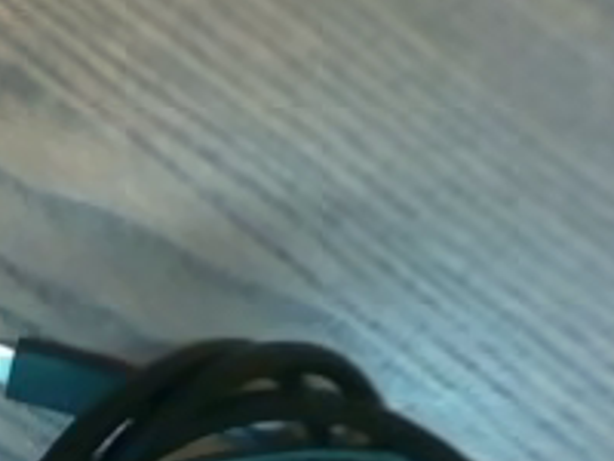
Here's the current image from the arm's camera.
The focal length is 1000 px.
(1) Estimate the camera's range to the surface at 452,109. Answer in centimetres. A rough figure will do.
Solution: 21
(2) What's the depth to the surface at 311,351? Answer in centimetres. A rough figure will do.
Solution: 19
(3) How far is the surface at 198,53 located from the surface at 115,99? Answer in centimetres. A rough figure will do.
Solution: 2
